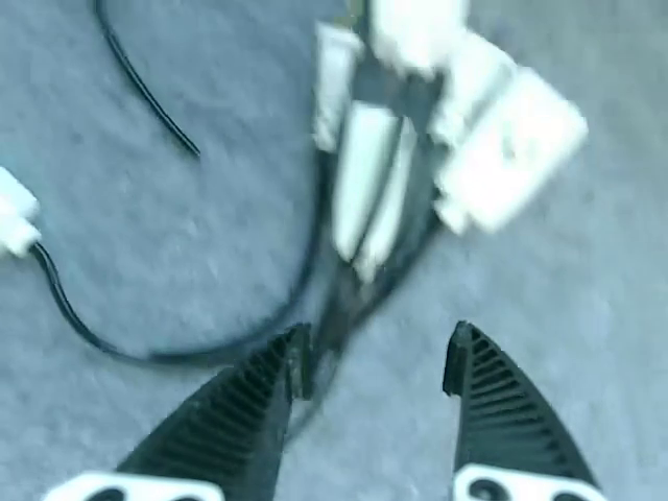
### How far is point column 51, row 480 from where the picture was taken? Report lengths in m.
about 0.199 m

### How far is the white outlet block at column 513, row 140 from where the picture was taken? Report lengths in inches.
about 6.4 in

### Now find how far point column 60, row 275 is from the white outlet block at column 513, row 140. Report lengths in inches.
about 7.1 in

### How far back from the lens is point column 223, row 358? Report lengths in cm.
about 19.5 cm

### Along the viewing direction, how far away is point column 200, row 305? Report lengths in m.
about 0.191 m

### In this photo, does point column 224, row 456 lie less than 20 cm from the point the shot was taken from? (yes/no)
yes

